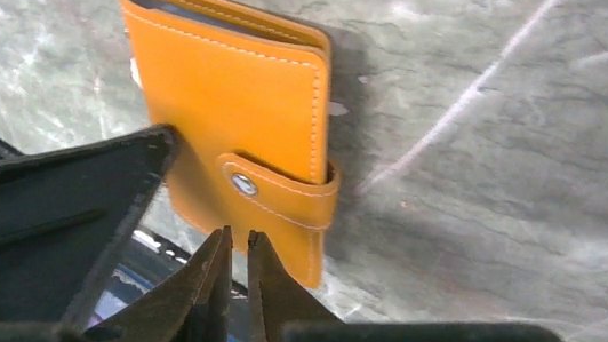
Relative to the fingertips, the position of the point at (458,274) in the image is lower.
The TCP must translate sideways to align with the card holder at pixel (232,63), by 0.1 centimetres left.
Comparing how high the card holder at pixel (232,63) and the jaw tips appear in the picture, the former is higher.
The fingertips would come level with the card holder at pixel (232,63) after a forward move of 2.9 centimetres.
